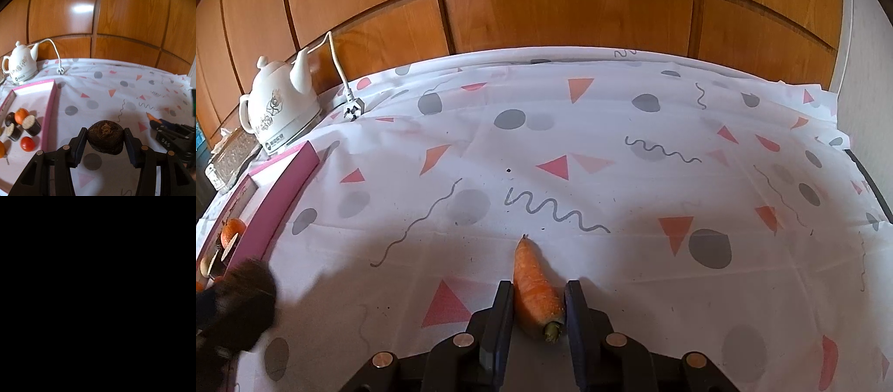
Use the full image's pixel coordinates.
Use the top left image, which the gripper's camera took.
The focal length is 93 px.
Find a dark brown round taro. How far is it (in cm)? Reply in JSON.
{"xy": [105, 136], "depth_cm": 9.9}
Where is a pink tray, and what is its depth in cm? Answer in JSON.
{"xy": [49, 108], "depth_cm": 17.7}
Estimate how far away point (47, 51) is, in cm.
36.0
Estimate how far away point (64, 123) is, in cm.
17.8
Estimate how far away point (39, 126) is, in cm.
15.0
